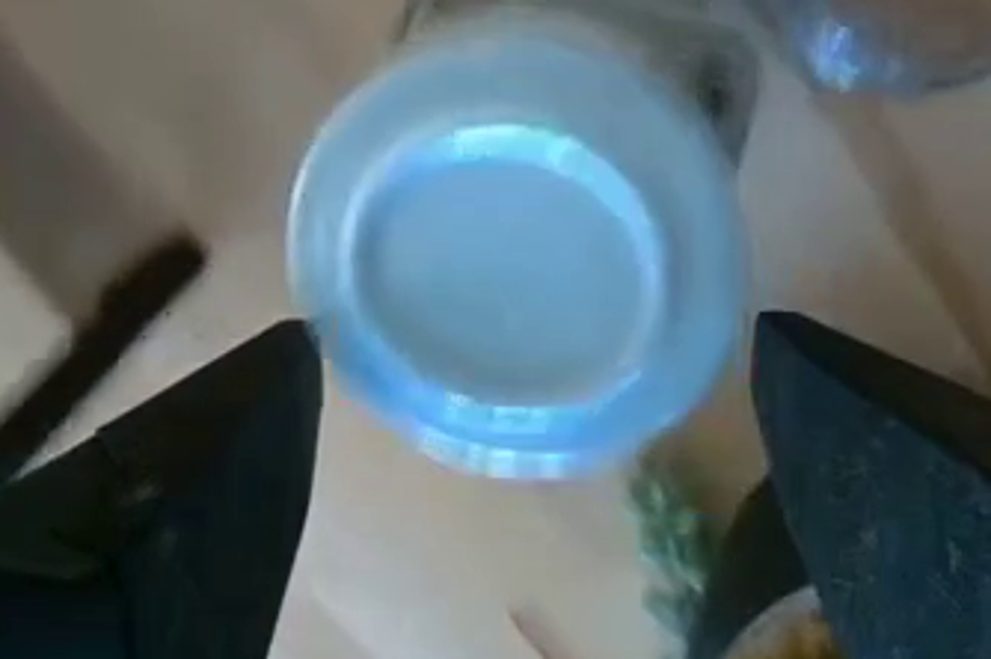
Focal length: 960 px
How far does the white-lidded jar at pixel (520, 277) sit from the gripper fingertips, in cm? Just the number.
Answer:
1.7
